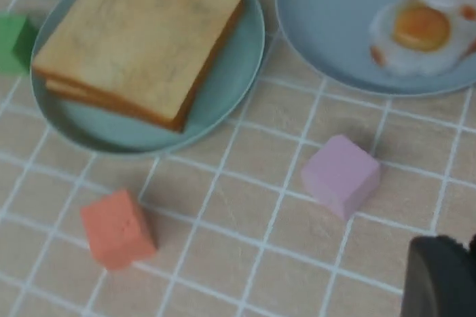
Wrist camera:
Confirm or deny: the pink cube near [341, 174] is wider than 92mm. No
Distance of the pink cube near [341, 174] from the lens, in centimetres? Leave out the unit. 37.8
